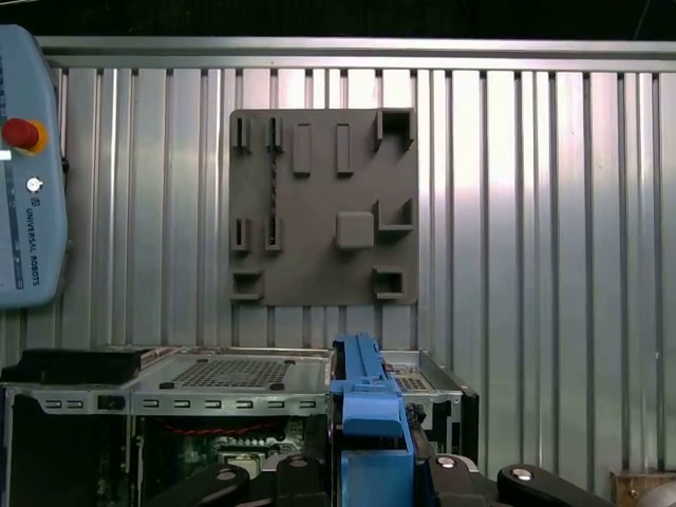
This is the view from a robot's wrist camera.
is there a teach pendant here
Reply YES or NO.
YES.
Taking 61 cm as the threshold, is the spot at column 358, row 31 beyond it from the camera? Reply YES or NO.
YES.
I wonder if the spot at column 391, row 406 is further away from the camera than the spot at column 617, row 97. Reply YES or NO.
NO.
